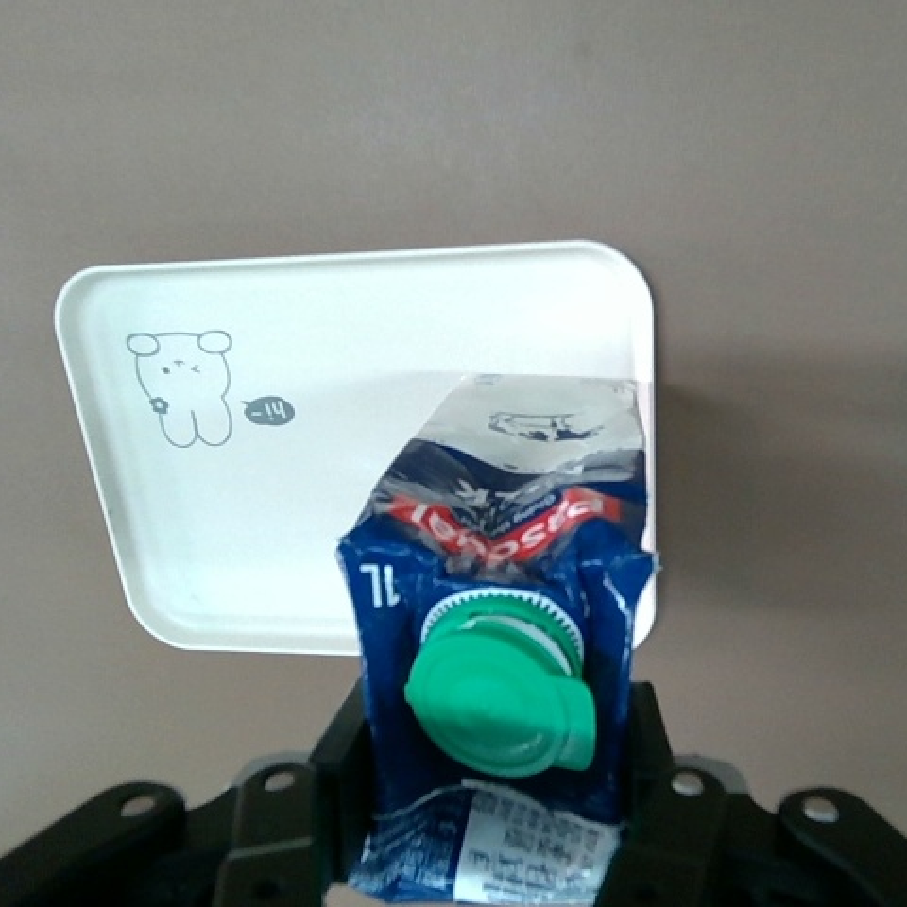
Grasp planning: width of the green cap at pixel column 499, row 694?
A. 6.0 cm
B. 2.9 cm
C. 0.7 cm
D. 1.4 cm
B.
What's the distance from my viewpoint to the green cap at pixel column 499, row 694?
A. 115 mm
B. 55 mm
A.
